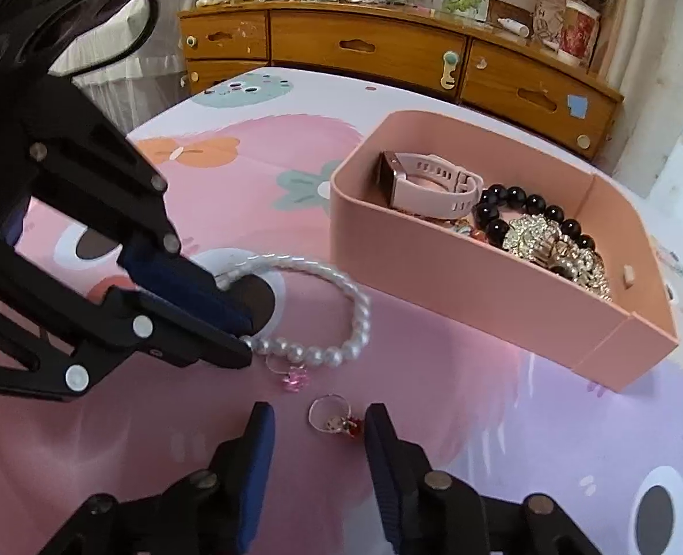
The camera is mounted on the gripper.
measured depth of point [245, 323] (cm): 13.8
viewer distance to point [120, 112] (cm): 102.1
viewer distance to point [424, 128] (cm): 21.9
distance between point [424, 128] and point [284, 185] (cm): 10.2
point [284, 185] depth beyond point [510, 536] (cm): 16.5
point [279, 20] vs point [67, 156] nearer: point [67, 156]
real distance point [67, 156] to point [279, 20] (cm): 87.9
